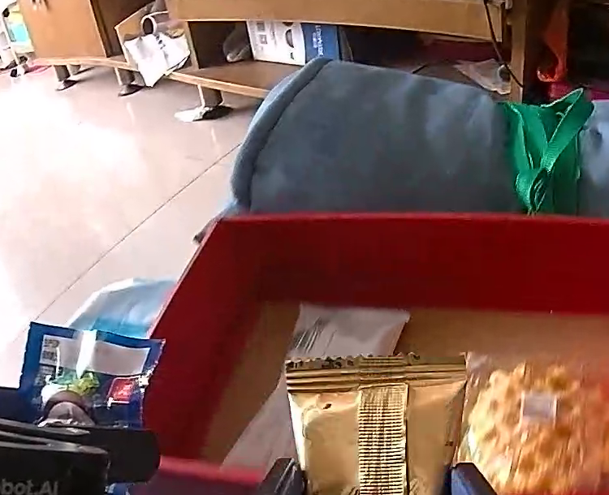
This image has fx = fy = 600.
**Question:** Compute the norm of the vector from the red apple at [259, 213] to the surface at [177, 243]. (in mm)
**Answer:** Not in frame.

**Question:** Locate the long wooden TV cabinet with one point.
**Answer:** [449, 6]

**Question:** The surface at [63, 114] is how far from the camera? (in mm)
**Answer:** 1653

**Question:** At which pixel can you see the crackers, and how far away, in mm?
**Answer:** [550, 428], 262 millimetres

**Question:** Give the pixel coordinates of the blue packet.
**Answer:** [92, 372]

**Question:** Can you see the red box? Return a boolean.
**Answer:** True

